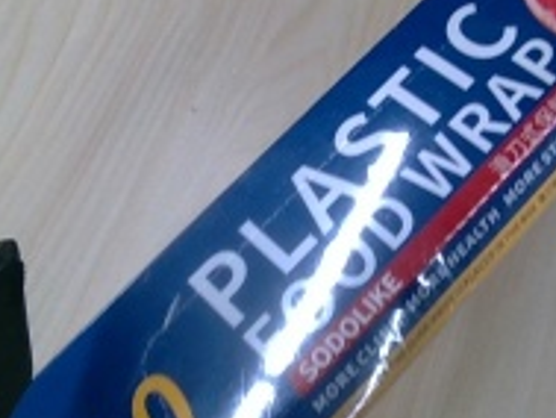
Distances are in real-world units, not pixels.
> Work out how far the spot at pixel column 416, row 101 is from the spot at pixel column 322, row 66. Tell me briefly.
Roughly 17.4 cm in a straight line.
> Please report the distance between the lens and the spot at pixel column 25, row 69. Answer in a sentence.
The camera is 29.7 cm from the spot at pixel column 25, row 69.
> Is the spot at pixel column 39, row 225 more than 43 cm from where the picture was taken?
No.
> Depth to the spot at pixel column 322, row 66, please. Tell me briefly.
Around 29.9 cm.
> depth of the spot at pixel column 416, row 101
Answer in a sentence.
It's roughly 13.1 cm from the lens.
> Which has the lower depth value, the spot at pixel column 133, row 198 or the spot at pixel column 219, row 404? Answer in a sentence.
It's the spot at pixel column 219, row 404.
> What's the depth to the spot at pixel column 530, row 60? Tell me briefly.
Somewhere near 13.1 cm.
